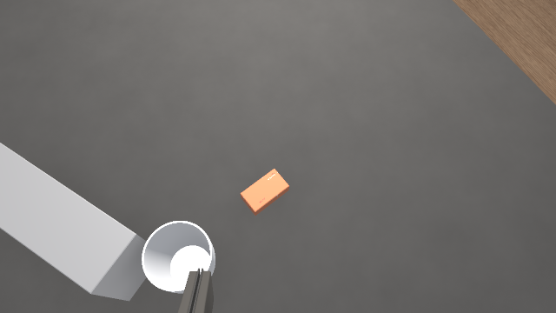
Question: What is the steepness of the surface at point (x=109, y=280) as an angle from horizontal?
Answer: 90°.

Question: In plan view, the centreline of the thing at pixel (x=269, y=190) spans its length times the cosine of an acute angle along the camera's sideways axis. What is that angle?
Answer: 39°.

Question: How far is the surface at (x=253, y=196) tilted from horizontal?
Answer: 0°.

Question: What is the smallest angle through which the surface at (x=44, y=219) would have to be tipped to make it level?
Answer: 0°.

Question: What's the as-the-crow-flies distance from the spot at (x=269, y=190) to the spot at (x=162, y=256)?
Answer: 140 mm.

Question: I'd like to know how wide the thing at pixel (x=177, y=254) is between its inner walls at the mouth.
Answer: 62 mm.

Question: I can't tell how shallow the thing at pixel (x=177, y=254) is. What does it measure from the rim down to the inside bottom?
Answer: 76 mm.

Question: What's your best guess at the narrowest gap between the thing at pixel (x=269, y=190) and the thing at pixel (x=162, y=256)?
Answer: 64 mm.

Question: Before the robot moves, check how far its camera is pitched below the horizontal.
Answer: 66°.

